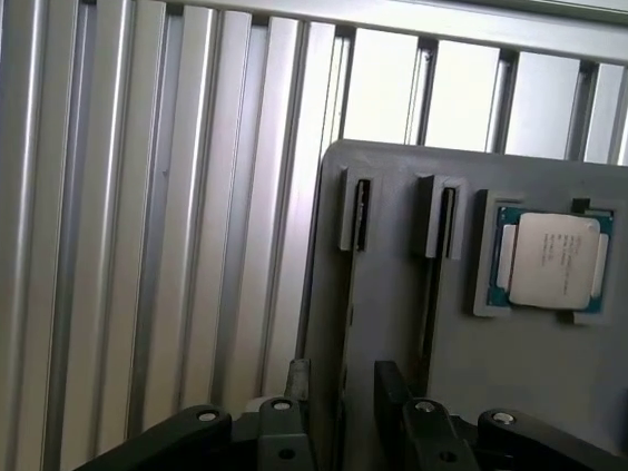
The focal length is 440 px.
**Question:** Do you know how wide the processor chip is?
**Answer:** Approx. 2.1 inches

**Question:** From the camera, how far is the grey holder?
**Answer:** Approx. 8.3 inches

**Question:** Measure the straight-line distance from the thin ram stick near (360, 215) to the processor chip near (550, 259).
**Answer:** Approx. 3.6 inches

